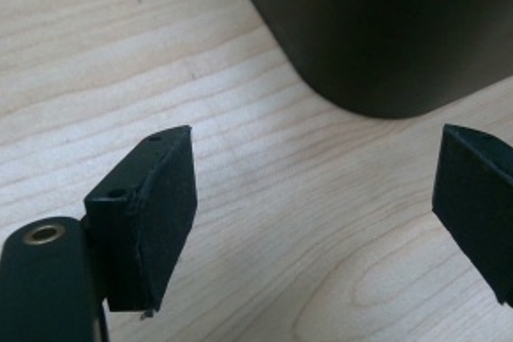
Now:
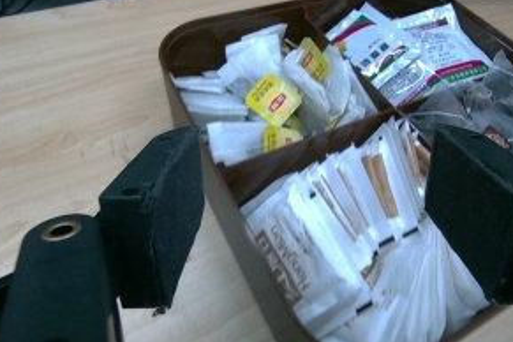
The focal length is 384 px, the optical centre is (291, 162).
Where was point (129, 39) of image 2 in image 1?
out of view
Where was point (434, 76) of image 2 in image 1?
out of view
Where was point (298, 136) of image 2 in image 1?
out of view
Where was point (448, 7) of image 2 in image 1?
out of view
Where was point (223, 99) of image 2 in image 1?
out of view
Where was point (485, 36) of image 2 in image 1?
out of view
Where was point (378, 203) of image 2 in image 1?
out of view
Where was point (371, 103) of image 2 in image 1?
out of view
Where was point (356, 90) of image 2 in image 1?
out of view
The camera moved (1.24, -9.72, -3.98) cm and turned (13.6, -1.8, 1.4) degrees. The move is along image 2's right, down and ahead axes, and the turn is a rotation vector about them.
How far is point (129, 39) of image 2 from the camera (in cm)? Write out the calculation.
In image 1: out of view, so can't triangulate
Estimated depth ≈ 36.0 cm
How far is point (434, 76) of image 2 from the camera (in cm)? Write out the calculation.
In image 1: out of view, so can't triangulate
Estimated depth ≈ 28.2 cm
